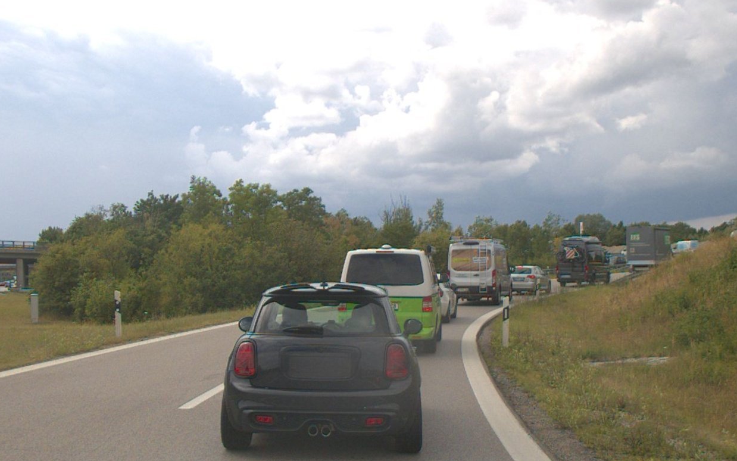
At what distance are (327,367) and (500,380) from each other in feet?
23.1

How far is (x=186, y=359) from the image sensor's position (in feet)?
55.3

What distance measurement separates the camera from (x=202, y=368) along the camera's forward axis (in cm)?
1529

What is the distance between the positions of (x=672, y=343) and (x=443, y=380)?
627 centimetres

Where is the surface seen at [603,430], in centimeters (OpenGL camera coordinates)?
(234, -191, -975)

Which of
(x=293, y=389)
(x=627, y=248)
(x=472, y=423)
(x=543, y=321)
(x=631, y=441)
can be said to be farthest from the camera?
(x=627, y=248)

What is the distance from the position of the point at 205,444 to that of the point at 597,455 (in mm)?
3467

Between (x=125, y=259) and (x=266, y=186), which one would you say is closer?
(x=125, y=259)

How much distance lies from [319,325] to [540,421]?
2.72 meters

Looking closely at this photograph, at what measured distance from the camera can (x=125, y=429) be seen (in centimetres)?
918

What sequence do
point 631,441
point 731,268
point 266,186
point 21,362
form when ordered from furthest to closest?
point 266,186, point 731,268, point 21,362, point 631,441

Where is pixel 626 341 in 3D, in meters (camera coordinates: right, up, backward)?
(5.08, -2.10, -19.33)

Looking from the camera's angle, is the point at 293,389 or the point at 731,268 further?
the point at 731,268

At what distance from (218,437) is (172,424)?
34.1 inches

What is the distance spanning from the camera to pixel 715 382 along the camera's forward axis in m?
14.0

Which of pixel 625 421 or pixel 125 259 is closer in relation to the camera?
pixel 625 421

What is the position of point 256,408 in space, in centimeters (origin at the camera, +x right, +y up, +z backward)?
(-92, -139, -780)

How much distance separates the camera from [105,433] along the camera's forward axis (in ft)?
29.5

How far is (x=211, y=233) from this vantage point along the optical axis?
174ft

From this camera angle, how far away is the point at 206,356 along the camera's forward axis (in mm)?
17475

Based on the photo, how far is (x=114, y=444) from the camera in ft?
27.7

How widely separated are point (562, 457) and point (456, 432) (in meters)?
1.26

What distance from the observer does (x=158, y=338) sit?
21.9 metres
